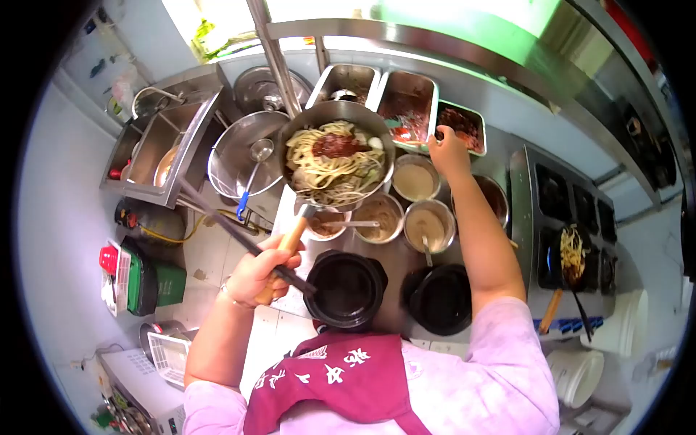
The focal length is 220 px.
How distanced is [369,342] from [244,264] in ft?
0.657

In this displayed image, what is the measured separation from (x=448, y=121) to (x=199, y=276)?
6.193 ft

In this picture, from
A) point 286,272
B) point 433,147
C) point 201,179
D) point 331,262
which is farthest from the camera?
point 201,179

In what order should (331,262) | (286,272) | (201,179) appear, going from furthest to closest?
(201,179), (331,262), (286,272)

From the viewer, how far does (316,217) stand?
2.007ft

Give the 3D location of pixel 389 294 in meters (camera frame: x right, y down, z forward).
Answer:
(0.098, 0.225, 0.714)

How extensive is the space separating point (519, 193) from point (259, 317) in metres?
1.618

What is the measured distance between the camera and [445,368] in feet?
0.721

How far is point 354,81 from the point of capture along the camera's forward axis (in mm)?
689

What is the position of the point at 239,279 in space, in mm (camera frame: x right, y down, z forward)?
(-155, 67, 252)

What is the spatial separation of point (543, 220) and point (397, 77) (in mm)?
663

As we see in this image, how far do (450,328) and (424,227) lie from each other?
0.983ft

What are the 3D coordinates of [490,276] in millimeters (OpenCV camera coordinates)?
(203, 78, 302)

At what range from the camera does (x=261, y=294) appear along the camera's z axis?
0.260 m

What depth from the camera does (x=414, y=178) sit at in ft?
2.021

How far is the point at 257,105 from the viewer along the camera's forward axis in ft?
2.894

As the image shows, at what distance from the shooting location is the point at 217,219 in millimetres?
263

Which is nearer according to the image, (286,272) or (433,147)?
(286,272)

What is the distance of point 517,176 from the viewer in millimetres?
624

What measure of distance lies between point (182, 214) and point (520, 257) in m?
2.023

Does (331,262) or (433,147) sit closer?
(433,147)

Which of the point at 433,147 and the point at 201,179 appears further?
the point at 201,179

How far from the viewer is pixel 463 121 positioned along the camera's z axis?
61.3 cm
